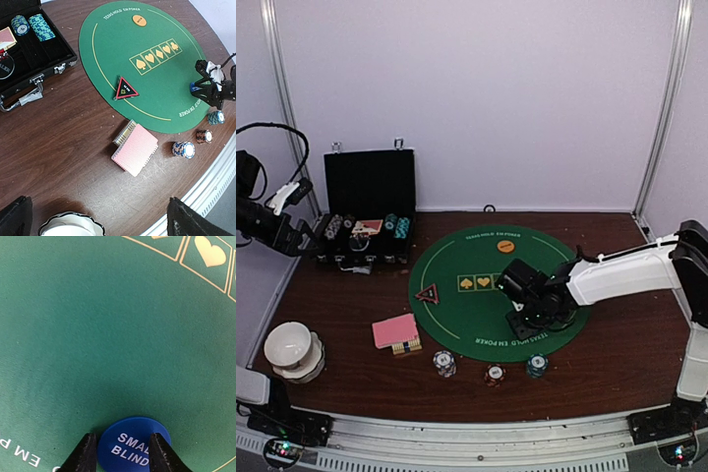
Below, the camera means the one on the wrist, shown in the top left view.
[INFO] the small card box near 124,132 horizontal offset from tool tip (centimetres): 6 right
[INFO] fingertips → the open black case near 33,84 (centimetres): 30
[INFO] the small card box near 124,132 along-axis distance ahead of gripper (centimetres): 25
